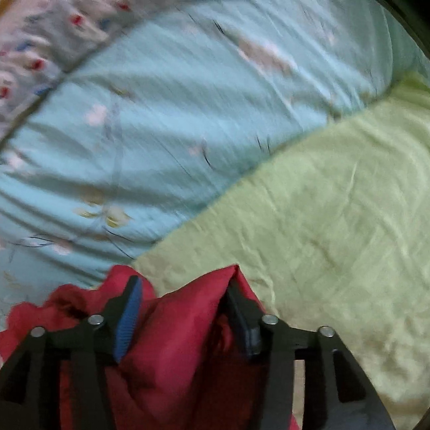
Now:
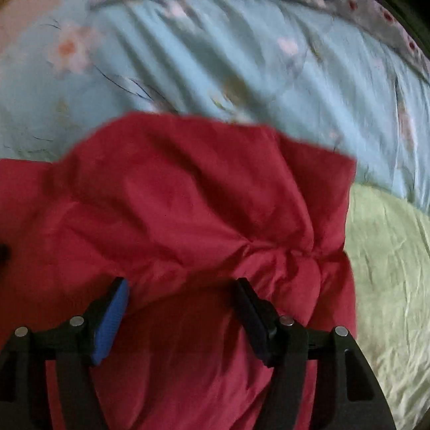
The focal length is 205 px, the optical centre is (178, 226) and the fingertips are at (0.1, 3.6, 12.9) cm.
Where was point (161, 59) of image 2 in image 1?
[31, 211]
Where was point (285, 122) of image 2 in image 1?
[143, 183]
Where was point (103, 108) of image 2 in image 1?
[31, 266]
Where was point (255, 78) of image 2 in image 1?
[93, 172]
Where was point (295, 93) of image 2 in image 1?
[131, 152]
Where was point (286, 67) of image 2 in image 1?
[107, 137]
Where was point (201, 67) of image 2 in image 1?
[57, 194]
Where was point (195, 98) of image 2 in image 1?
[70, 223]
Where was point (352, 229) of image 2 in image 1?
[279, 220]
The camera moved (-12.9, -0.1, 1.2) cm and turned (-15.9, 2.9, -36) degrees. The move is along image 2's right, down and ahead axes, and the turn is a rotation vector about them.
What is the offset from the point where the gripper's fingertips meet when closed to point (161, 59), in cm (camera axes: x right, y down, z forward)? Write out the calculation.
Match in image 1: (31, 211)
Lens distortion: too large to triangulate
Estimated depth: about 18.6 cm
Right of the camera: about -2.1 cm
Down from the camera: about -20.2 cm
From the fingertips = (right, down, depth) - fingertips = (-2.1, -20.2, 18.6) - (0.1, 3.6, 12.9) = (-2.2, -23.8, 5.7) cm
Between the fingers? no
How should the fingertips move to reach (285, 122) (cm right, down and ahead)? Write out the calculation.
Match in image 1: (143, 183)
Lens distortion: too large to triangulate
Estimated depth: about 20.8 cm
Right of the camera: about 13.5 cm
Down from the camera: about -13.1 cm
From the fingertips = (right, down, depth) - fingertips = (13.5, -13.1, 20.8) - (0.1, 3.6, 12.9) = (13.4, -16.7, 7.9) cm
Between the fingers? no
